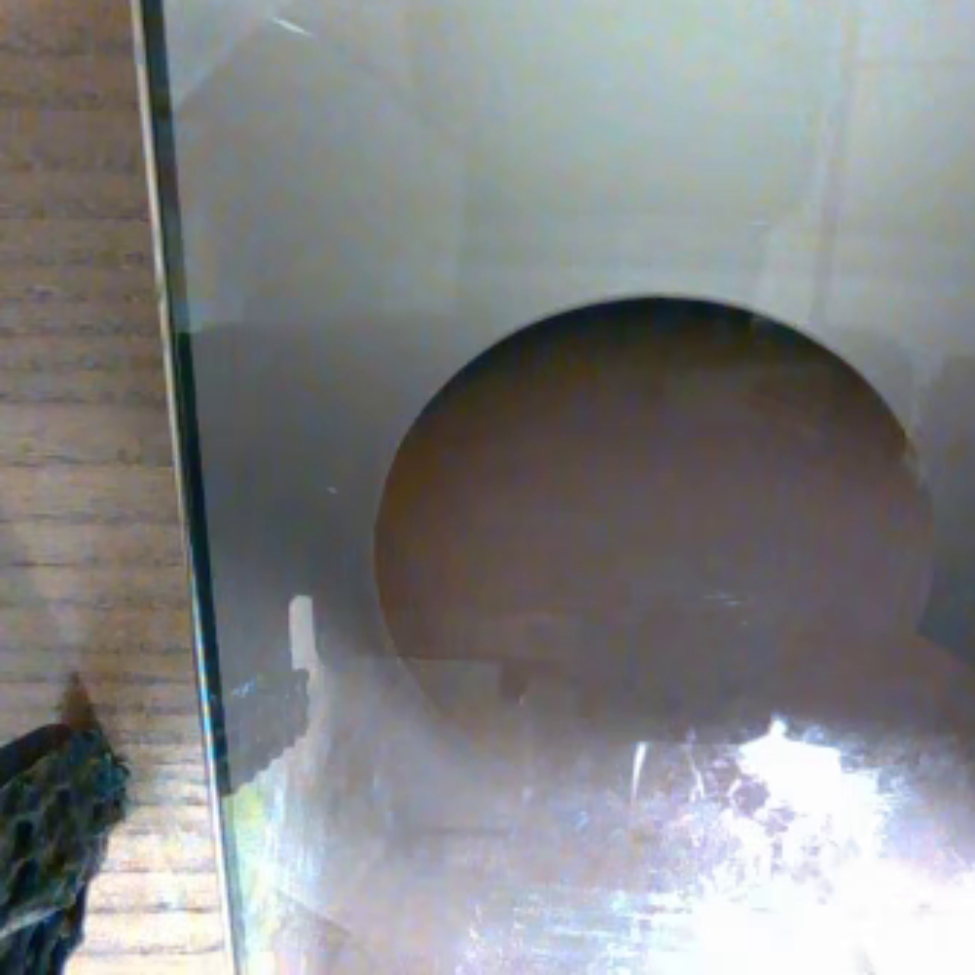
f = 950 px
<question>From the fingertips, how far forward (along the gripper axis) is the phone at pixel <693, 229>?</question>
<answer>0.6cm.</answer>
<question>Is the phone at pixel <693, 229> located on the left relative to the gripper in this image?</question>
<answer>Nope.</answer>
